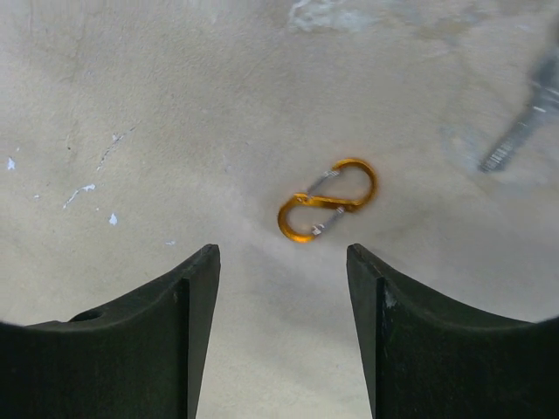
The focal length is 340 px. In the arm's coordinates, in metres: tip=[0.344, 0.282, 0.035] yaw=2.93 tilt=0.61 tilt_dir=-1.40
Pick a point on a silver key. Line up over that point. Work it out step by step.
Silver key: at (544, 104)
Going straight down, the gripper lands at: (293, 233)
Error right in the image: about 0.094 m
Error up in the image: about 0.061 m
Image right, in the arm's axes = (cos(yaw), sin(yaw)) = (cos(2.93), sin(2.93)) = (-0.978, 0.210)
Image up, in the arm's axes = (-sin(yaw), cos(yaw)) = (-0.210, -0.978)
Move = error right * image right + error up * image up = 0.094 * (-0.978, 0.210) + 0.061 * (-0.210, -0.978) = (-0.105, -0.040) m
Target = tip + move = (0.344, 0.282) + (-0.105, -0.040) = (0.239, 0.242) m
Distance to move = sqrt((-0.105)^2 + (-0.040)^2) = 0.112 m
Lined up to begin with (within 0.02 m)? 0.112 >= 0.02, so no
